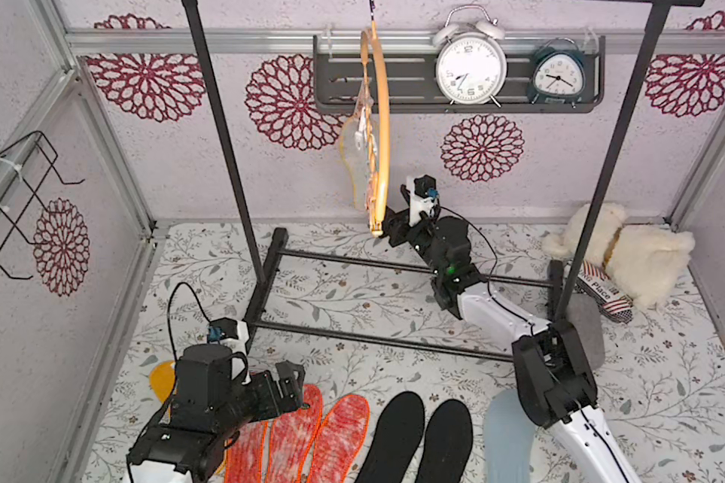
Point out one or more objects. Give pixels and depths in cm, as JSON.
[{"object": "orange trimmed white insole", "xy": [336, 441], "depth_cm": 91.4}, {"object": "dark green alarm clock", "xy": [559, 71], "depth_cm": 91.7}, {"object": "white alarm clock", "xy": [470, 68], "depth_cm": 88.8}]
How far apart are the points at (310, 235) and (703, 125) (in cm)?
82.2
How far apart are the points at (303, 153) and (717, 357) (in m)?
0.882
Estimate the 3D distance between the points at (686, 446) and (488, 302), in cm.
40.5
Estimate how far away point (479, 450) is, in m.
0.908
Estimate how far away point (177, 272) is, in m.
1.155
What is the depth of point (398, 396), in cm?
97.1
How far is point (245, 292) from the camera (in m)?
1.118
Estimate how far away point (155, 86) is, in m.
1.027
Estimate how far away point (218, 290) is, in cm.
111.8
